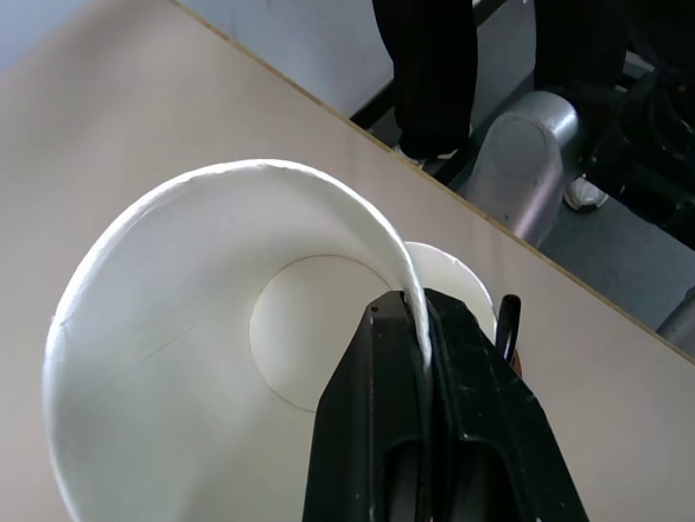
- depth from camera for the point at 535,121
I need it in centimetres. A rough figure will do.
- It's 39 centimetres away.
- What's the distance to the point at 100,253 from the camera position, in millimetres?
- It's 84 millimetres away.
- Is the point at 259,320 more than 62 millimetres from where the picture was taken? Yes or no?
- Yes
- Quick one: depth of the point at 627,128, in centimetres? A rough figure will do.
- 36 centimetres or so.
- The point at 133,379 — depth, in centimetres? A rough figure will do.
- Roughly 10 centimetres.
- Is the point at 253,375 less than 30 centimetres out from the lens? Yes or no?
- Yes
